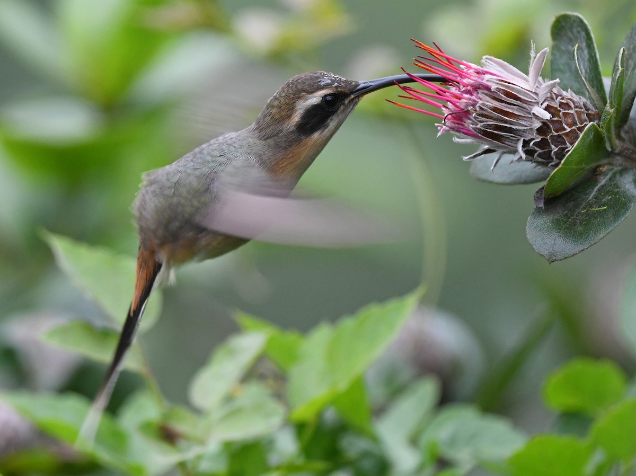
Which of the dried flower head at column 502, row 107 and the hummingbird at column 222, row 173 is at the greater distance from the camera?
The hummingbird
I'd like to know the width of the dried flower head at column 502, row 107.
3.2 cm
